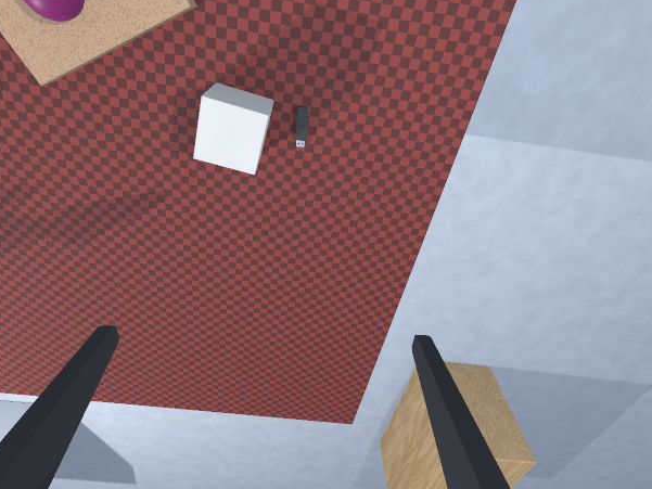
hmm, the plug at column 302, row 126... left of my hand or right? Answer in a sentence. To bring the tool in line with the plug at column 302, row 126, nudge it right.
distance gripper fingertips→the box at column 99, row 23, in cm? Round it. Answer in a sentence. The box at column 99, row 23 is located 29 centimetres from the end effector's fingertips.
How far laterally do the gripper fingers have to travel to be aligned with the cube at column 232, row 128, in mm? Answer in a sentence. The lateral move that lines the hand up with the cube at column 232, row 128 is 45 millimetres left.
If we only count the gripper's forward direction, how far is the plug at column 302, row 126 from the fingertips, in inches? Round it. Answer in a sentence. Along the gripper's pointing direction, the plug at column 302, row 126 lies ahead of the fingertips by 10 inches.
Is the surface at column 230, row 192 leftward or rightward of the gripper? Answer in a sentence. To bring the tool in line with the surface at column 230, row 192, nudge it left.
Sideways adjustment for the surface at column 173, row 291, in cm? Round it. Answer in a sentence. Lining my fingers up with the surface at column 173, row 291 takes a sideways move of 15 centimetres left.
